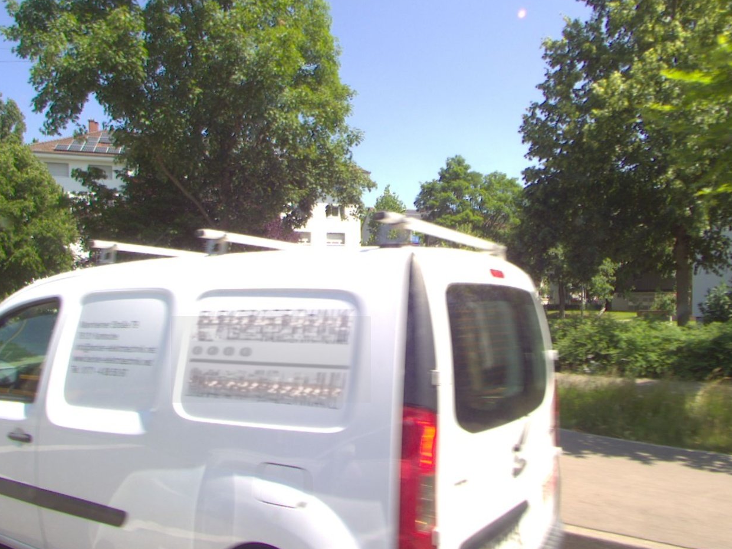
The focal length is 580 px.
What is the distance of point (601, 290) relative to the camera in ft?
222

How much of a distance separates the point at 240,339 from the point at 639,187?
14.6 meters

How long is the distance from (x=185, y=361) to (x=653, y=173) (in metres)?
14.0

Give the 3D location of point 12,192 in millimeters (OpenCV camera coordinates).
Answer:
(-18326, -4037, 30094)

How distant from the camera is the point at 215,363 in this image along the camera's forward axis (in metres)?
2.32

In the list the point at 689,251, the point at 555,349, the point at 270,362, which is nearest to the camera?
the point at 270,362

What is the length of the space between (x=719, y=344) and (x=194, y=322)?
9.55 metres

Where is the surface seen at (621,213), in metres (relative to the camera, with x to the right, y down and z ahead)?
(6.25, -1.42, 14.31)

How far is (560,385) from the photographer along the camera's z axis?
305 cm

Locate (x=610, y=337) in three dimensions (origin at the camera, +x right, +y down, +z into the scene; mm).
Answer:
(4385, 1092, 10398)

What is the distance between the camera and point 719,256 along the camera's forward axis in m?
13.9

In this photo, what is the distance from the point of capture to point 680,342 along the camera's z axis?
386 inches

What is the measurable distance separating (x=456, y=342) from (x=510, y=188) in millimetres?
68985

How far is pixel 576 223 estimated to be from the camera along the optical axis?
15.0m

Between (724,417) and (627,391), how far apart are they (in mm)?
979

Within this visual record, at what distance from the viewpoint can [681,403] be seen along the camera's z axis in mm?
6266

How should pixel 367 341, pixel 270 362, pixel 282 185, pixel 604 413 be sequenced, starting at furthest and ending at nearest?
1. pixel 282 185
2. pixel 604 413
3. pixel 270 362
4. pixel 367 341

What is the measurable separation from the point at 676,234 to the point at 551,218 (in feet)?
9.57

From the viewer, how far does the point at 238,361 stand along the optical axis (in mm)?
2249

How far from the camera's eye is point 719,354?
9291 millimetres

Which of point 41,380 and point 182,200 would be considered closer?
point 41,380

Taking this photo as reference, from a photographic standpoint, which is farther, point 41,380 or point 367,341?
point 41,380

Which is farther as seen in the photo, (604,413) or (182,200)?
(182,200)
